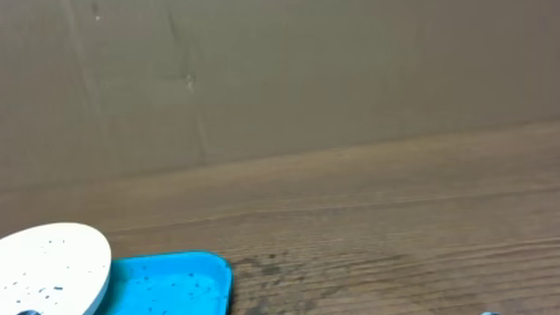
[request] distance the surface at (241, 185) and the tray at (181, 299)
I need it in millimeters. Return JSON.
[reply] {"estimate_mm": 214}
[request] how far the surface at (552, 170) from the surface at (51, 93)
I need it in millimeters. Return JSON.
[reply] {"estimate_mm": 640}
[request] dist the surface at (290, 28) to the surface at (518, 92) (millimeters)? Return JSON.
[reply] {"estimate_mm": 302}
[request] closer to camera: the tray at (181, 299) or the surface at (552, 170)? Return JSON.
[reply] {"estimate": "tray at (181, 299)"}
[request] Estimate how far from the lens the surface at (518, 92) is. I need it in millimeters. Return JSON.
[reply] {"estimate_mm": 584}
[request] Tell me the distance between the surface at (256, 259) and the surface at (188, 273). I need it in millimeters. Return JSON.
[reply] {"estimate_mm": 66}
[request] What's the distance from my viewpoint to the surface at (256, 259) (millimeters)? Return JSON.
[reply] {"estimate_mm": 420}
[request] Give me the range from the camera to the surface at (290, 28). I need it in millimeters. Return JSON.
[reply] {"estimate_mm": 569}
